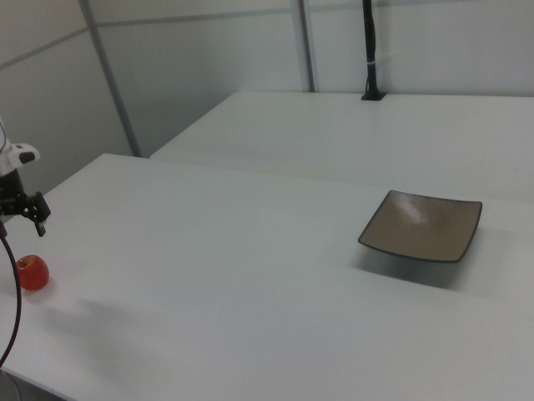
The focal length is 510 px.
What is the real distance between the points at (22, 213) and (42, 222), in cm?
4.8
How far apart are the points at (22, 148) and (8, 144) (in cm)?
3.3
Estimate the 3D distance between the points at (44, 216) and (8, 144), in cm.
17.2
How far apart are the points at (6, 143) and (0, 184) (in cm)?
8.7
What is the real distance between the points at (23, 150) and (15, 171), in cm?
5.2
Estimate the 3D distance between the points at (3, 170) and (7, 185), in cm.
3.7
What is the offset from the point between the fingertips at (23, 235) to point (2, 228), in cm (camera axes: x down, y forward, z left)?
-1.6, -0.5, 4.5
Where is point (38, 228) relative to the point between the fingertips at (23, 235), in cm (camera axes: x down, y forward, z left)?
-1.7, -2.4, -4.5
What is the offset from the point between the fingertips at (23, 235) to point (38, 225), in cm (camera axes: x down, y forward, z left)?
-2.2, -2.3, -4.5
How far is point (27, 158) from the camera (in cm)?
108.5
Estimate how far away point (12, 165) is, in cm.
106.1
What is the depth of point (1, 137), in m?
0.983
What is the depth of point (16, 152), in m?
1.063
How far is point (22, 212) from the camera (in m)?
1.114
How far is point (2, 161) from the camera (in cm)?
104.1
